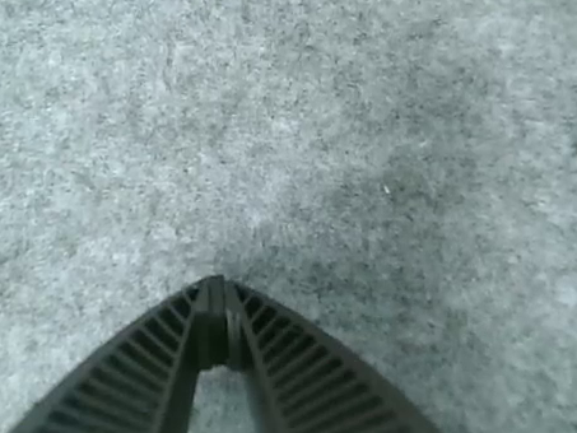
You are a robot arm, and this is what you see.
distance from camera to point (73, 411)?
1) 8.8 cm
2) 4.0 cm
1
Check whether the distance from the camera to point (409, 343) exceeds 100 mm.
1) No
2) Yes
2
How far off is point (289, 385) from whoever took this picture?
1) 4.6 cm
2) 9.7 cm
2
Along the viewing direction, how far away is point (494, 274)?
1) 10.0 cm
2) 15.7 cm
2
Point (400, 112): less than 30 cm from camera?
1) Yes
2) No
1
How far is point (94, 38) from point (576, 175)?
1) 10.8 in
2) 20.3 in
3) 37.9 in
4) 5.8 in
4
